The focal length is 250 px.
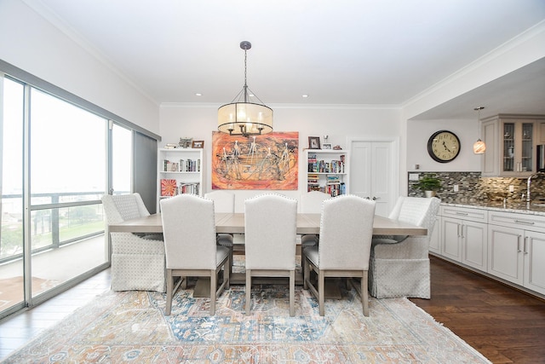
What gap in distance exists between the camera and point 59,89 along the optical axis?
230cm

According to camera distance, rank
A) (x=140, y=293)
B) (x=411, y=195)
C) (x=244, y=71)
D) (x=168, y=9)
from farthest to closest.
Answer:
(x=411, y=195) → (x=244, y=71) → (x=140, y=293) → (x=168, y=9)

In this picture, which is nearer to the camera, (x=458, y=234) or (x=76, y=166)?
(x=76, y=166)

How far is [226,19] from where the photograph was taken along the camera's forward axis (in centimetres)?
214

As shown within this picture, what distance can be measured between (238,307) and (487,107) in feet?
14.3

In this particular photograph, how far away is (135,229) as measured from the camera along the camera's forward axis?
2.07 meters

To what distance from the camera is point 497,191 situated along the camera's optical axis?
4207mm

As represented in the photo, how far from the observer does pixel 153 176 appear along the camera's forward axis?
168 inches

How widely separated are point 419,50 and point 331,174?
7.35 feet

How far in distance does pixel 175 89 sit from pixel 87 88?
1.27 metres

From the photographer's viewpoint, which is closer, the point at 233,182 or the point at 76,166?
the point at 76,166

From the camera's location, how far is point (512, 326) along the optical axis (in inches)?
75.7

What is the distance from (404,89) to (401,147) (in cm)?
116

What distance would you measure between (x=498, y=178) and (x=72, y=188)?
6240 mm

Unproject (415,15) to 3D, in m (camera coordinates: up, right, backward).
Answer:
(1.40, 1.21, -2.08)

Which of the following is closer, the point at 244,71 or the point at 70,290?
the point at 70,290

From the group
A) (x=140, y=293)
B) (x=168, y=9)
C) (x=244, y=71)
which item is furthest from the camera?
(x=244, y=71)

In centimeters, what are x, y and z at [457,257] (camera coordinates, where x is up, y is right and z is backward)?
(-103, 252, -334)

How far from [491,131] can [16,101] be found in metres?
6.05

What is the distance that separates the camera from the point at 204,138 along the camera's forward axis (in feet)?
14.6

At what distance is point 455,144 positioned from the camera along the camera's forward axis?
4.33 meters

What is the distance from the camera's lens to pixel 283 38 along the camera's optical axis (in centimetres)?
241

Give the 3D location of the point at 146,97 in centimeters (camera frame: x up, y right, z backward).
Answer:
(136, -203, -395)
